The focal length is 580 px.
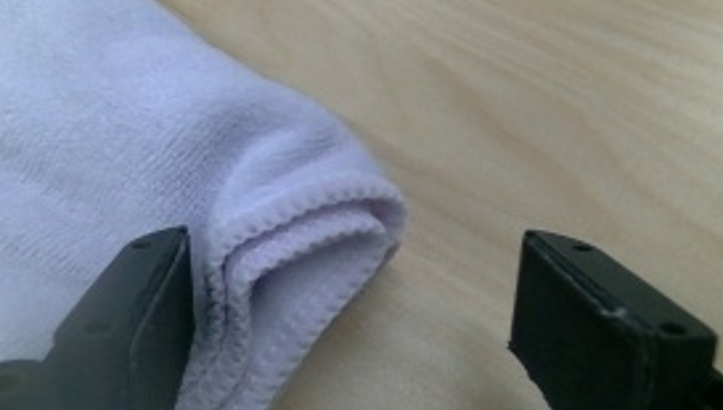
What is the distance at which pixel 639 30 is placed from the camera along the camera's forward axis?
17.1 cm

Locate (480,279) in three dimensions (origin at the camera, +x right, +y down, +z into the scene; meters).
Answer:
(0.026, 0.017, 0.131)

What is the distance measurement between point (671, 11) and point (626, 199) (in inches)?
2.62

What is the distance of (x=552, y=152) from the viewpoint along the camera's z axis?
149 mm

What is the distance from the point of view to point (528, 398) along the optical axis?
0.119 metres

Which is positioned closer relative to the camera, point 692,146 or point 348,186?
point 348,186

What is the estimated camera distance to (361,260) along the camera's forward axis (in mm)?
101

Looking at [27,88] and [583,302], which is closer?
[583,302]

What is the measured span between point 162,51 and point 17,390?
0.293ft

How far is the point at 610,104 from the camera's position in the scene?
0.516 feet

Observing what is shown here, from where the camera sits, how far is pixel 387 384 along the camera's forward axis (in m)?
0.119

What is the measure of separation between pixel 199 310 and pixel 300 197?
26 mm

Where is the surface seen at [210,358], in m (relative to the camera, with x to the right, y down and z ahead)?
(-0.025, 0.026, 0.094)

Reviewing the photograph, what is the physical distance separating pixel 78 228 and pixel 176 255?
0.089 ft

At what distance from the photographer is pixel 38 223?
9.9 centimetres

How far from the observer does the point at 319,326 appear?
0.097 m

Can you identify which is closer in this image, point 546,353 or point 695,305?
point 546,353

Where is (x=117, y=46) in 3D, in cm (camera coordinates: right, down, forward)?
(-5.5, -3.6, 12.6)

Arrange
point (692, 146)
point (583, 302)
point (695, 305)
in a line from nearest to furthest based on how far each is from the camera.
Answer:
point (583, 302)
point (695, 305)
point (692, 146)

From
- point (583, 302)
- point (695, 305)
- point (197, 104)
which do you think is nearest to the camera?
point (583, 302)

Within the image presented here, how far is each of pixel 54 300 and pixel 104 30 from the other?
6.8cm

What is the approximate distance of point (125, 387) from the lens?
0.208 ft

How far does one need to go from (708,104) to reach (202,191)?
13.1cm
